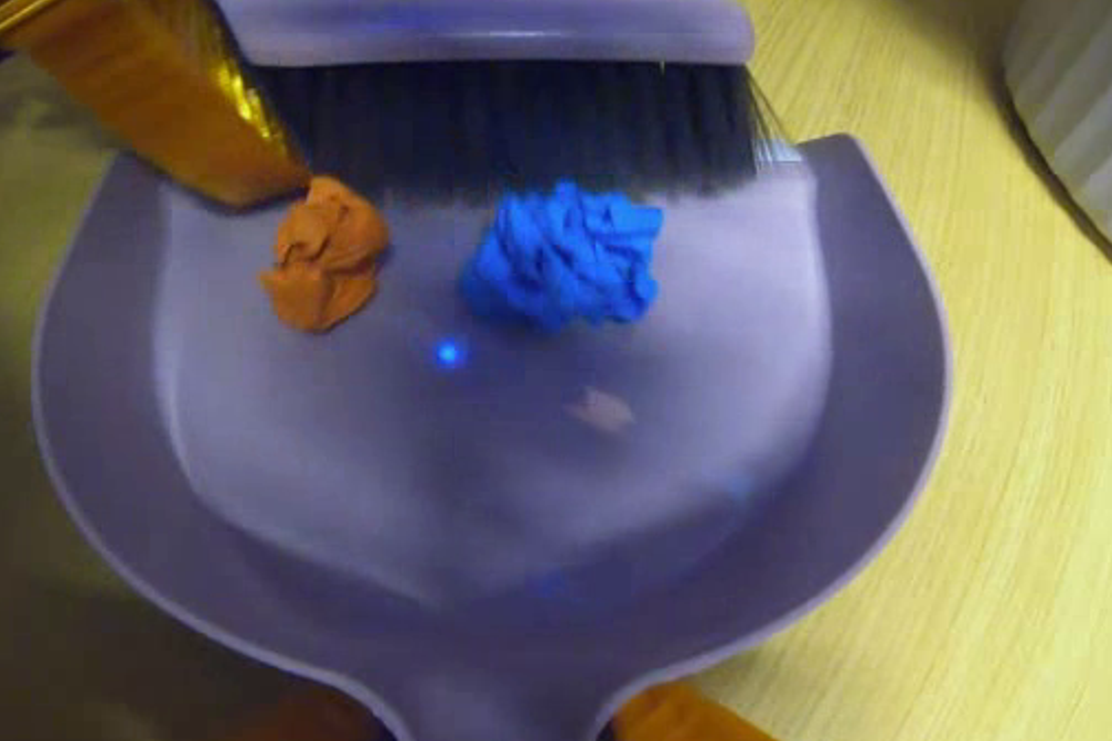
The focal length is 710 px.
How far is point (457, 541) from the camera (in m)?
0.15
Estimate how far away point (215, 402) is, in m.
0.16
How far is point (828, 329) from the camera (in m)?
0.16
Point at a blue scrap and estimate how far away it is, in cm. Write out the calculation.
Location: (552, 274)
Edge pixels: (483, 239), (652, 278)
Span in pixels = sqrt((652 - 483)^2 + (278 - 239)^2) = 173 px
Actual span: about 4.1 cm
Distance = focal length * actual span / span in pixels = 710 * 4.1 / 173 = 16.8 cm
